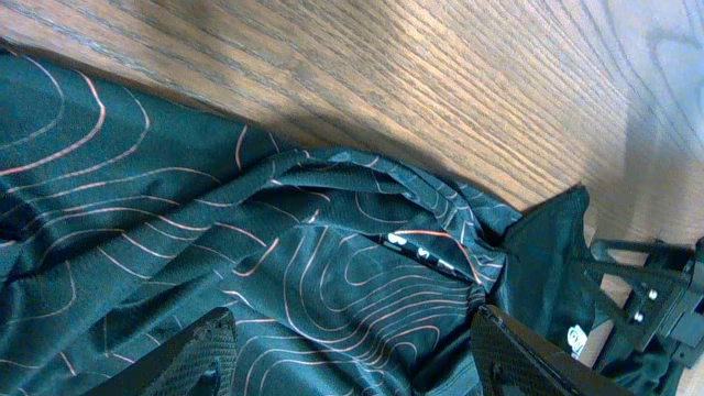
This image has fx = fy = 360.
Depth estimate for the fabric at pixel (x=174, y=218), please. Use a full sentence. Along the camera's viewing axis, the fabric at pixel (x=174, y=218) is 0.160 m out.
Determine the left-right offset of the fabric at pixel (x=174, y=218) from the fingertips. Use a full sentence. I need to move sideways to line up with the fabric at pixel (x=174, y=218), and the move is 0.081 m left.
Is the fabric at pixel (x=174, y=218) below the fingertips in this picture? No.
